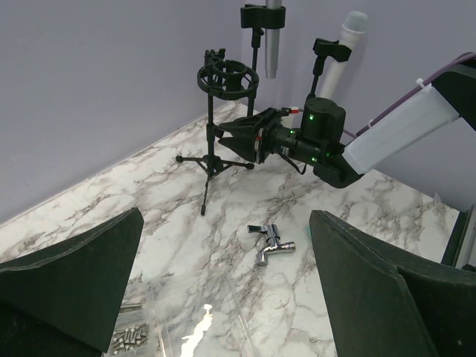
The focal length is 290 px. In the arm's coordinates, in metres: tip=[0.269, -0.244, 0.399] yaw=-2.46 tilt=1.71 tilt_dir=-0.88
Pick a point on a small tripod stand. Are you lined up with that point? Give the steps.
Small tripod stand: at (220, 77)
Going straight down, the gripper lands: below the image
Offset right in the image ≈ -0.019 m
Offset up in the image ≈ 0.345 m
Image right, in the arm's axes = (cos(yaw), sin(yaw)) = (cos(-2.46), sin(-2.46)) = (-0.777, -0.630)
Image up, in the arm's axes = (-sin(yaw), cos(yaw)) = (0.630, -0.777)
Move = offset right × image right + offset up × image up = -0.019 × (-0.777, -0.630) + 0.345 × (0.630, -0.777) = (0.232, -0.256) m
New position = tip + move = (0.269, -0.244) + (0.232, -0.256) = (0.501, -0.500) m
Distance to move = √(0.232² + (-0.256)²) = 0.345 m
Lined up (within 0.02 m)? 0.345 ≥ 0.02, so no
